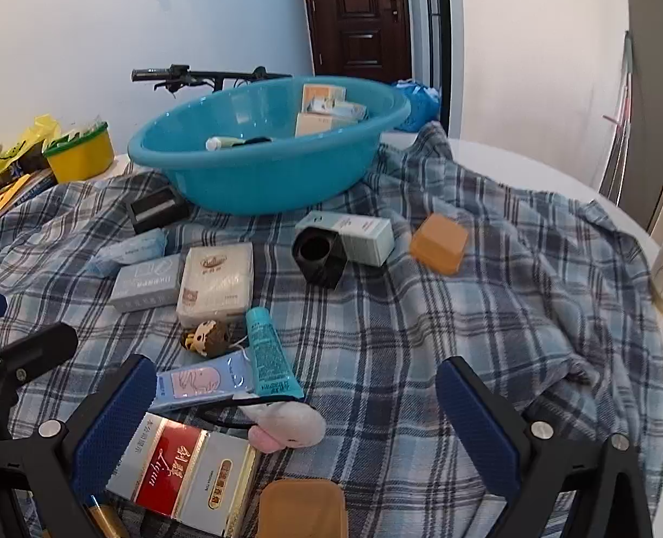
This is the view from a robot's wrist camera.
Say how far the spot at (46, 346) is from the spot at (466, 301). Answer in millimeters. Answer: 233
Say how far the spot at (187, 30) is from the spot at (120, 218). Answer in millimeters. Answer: 1384
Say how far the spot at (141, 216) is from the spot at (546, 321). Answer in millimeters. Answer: 425
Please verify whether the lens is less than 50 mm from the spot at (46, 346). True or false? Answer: false
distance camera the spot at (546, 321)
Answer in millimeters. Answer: 203
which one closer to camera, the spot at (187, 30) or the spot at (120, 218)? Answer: spot at (120, 218)
